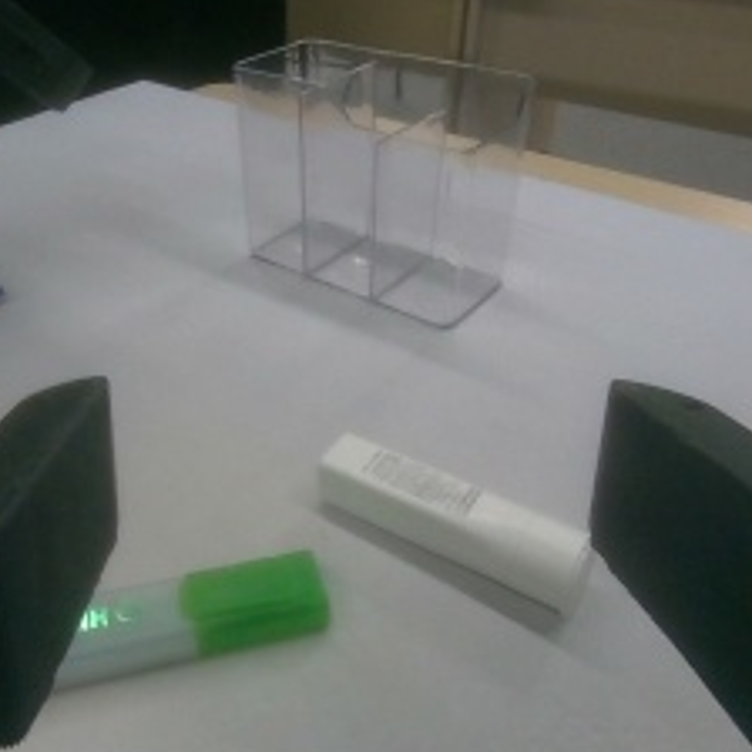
What's the real length of the white eraser, longest dimension? I need it in cm. Digits only.
8.7
Quick check: width of the white eraser? I need it in cm. Digits only.
2.3
Give an estimate of the distance between the organizer at x=394, y=246 and the white eraser at x=498, y=538. I need it in cm. Digits only.
15.9
Set the gripper width for the organizer: how wide is it? I need it in cm. Digits only.
13.2
